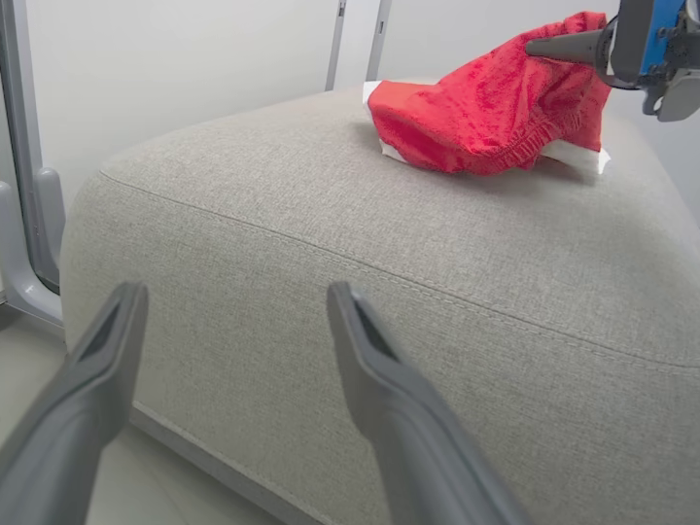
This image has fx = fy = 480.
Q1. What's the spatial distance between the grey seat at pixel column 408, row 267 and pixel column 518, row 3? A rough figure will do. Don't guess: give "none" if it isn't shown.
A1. 115 centimeters

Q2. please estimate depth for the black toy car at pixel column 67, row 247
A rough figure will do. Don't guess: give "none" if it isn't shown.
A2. none

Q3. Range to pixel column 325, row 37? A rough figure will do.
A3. 137 centimeters

